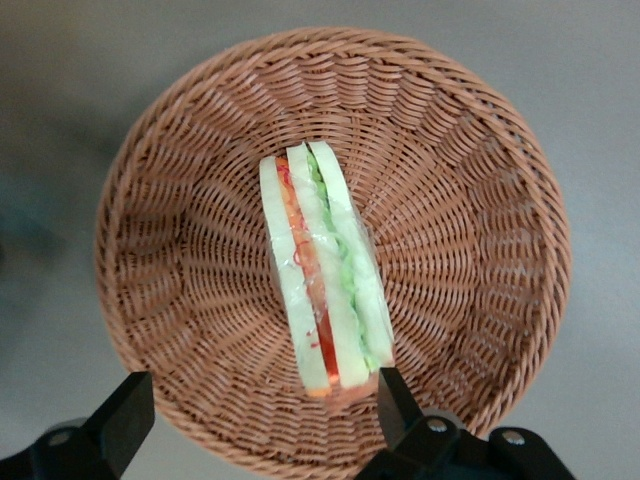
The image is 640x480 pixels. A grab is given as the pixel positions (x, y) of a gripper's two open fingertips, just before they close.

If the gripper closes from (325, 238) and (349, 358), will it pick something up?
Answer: No

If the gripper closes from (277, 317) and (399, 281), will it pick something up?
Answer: Yes

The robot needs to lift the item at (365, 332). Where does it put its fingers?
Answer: [[265, 307], [402, 258]]

